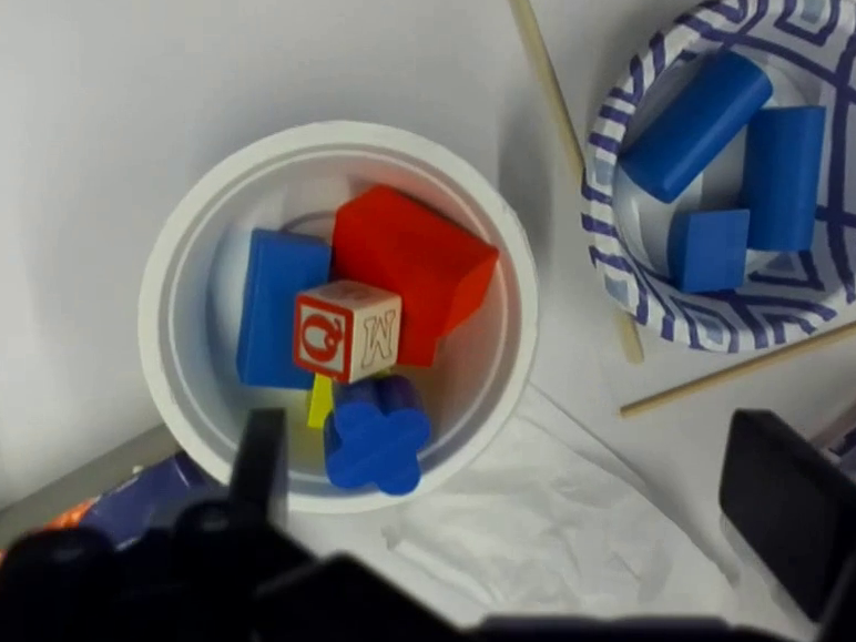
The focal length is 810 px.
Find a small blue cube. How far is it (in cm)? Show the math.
Position in the image: (711, 250)
Edge pixels: (709, 211), (709, 291)
Size in pixels = 291 − 211 = 80 px
Actual size ≈ 3.7 cm
Depth = focal length × actual size ÷ size in pixels = 810 × 3.7 ÷ 80 = 37.5 cm
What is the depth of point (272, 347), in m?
0.345
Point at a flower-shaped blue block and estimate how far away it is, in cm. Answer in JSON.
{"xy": [377, 434], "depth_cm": 30.9}
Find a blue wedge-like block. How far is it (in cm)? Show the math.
Position in the image: (281, 309)
Edge pixels: (273, 387), (292, 233)
Size in pixels = √((292 − 273)² + (387 − 233)²) = 155 px
Actual size ≈ 6.6 cm
Depth = focal length × actual size ÷ size in pixels = 810 × 6.6 ÷ 155 = 34.5 cm
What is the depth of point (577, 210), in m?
0.381
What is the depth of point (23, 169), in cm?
34.7
